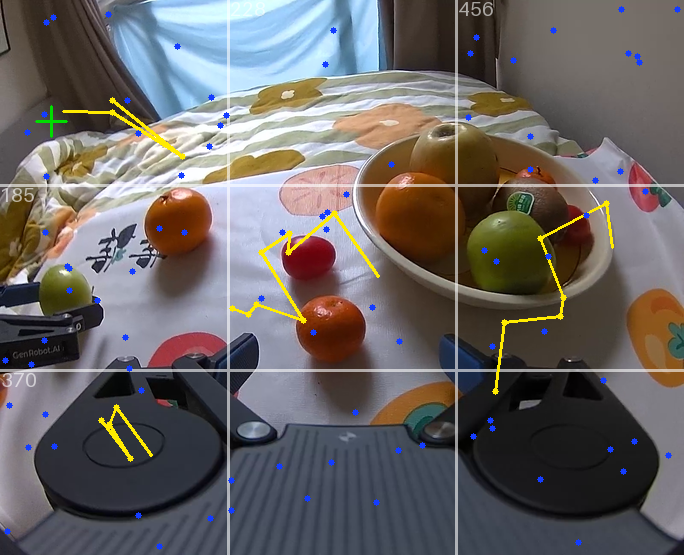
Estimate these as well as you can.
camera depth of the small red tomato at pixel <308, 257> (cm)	20.6
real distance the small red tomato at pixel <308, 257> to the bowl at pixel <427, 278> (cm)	8.0
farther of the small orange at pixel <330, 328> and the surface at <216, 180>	surface at <216, 180>
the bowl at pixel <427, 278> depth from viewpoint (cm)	16.2
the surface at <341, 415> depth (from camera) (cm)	15.2
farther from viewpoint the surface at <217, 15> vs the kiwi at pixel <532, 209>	surface at <217, 15>
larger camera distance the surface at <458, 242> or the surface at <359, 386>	surface at <458, 242>
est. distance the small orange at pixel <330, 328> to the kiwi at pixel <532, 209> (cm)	14.4
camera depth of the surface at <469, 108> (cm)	81.9
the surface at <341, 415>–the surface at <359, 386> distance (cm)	1.9
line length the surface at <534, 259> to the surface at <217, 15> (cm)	162.8
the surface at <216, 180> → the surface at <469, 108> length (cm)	73.7
